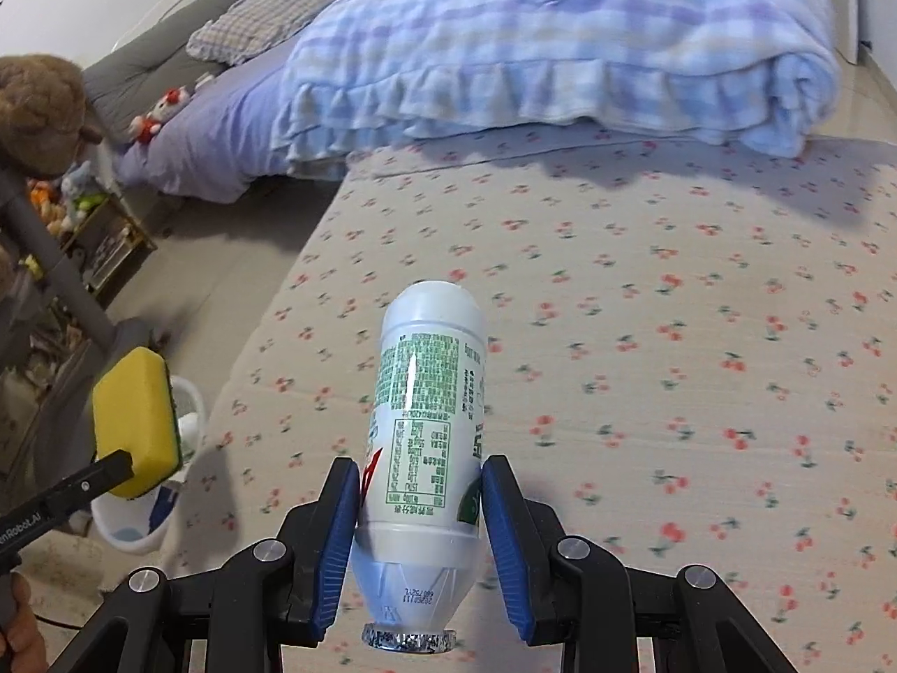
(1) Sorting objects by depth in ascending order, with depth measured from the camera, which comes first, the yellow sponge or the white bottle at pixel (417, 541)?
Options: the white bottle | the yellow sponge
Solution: the white bottle
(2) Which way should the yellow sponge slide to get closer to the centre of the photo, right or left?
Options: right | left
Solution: right
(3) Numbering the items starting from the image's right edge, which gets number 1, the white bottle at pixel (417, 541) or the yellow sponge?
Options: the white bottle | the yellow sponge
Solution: the white bottle
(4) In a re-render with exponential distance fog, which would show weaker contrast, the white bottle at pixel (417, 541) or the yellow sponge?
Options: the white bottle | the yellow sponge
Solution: the yellow sponge
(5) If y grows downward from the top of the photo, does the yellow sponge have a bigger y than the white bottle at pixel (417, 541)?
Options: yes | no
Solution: no
